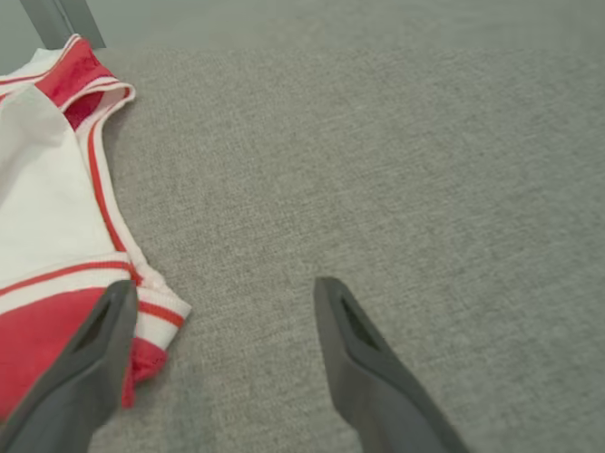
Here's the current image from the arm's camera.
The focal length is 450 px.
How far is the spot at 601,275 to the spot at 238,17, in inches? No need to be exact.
10 in

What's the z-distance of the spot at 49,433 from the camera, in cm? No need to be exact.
6 cm

